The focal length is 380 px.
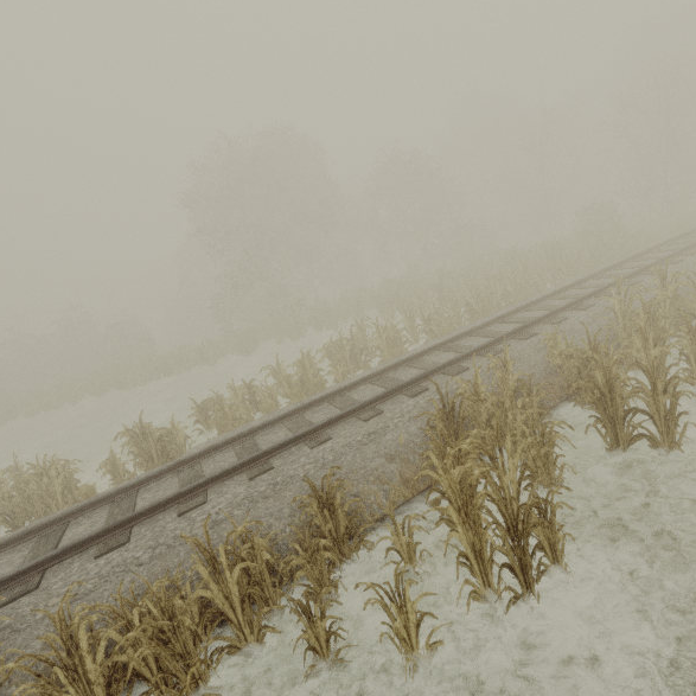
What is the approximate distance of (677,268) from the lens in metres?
11.8

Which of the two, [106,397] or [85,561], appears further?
[106,397]

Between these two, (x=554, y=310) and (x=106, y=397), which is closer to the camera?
(x=554, y=310)

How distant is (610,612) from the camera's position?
4.02 metres

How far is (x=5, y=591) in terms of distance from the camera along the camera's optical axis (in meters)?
5.88

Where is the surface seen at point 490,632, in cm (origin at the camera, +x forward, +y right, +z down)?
(423, 156, 311)

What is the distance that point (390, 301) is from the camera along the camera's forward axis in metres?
21.6

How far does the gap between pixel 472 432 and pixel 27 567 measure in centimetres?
699

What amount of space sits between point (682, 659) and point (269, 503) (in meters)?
5.18

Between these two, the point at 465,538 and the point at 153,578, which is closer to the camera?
the point at 465,538

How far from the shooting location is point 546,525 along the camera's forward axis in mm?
4253

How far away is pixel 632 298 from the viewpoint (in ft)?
27.8

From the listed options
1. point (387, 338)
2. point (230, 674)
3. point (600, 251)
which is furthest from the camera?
point (600, 251)

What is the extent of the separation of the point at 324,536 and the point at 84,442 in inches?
687

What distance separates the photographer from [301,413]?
9.29 metres

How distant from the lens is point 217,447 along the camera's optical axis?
8593 millimetres

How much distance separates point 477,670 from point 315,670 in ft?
5.93

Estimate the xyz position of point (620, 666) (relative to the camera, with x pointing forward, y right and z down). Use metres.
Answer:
(3.56, 2.53, 2.95)

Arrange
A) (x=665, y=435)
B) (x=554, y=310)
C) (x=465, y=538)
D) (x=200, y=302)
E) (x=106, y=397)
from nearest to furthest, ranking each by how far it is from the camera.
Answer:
(x=465, y=538) → (x=665, y=435) → (x=554, y=310) → (x=106, y=397) → (x=200, y=302)

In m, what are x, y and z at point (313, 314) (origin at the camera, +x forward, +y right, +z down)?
(26.64, -2.38, -2.39)

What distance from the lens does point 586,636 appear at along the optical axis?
12.8ft

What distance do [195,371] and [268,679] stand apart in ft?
80.6
